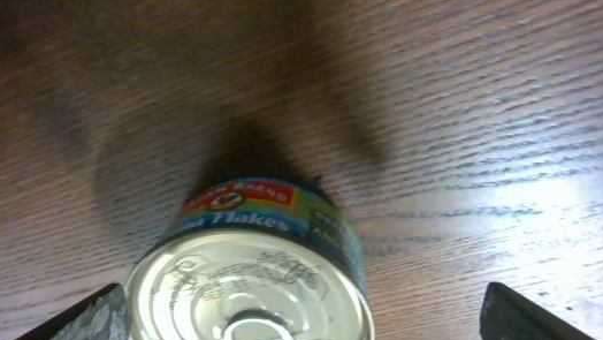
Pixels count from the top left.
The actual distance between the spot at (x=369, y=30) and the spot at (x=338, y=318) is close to 83mm.
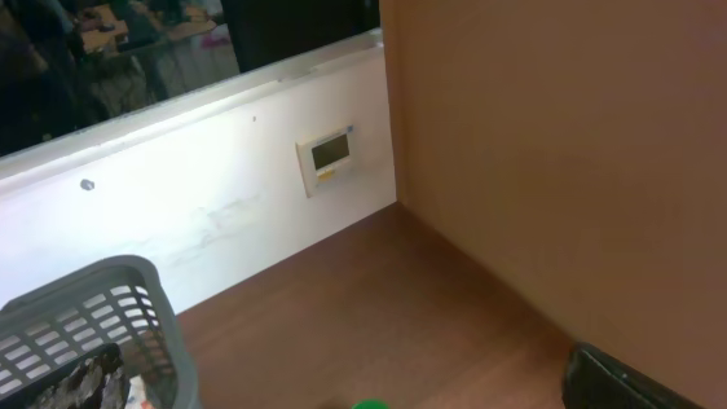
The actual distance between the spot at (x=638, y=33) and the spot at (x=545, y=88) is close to 133mm.
